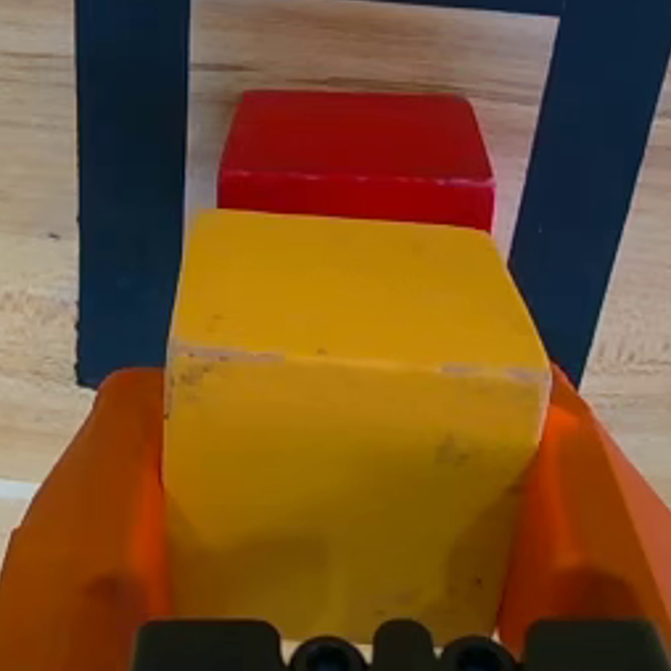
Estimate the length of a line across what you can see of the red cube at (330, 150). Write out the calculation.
True span ≈ 3.9 cm
Endpoints: (226, 142), (490, 164)
Apparent span = √((490 − 226)² + (164 − 142)²) = 265 px
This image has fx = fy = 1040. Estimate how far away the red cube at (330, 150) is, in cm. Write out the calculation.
Distance from the camera = focal length × true span / apparent span = 1040 × 3.9 / 265 = 15.3 cm
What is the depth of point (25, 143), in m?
0.19
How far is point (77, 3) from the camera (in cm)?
17.7
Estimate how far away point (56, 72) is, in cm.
18.3
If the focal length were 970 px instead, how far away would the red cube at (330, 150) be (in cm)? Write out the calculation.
Distance from the camera = focal length × true span / apparent span = 970 × 3.9 / 265 = 14.3 cm
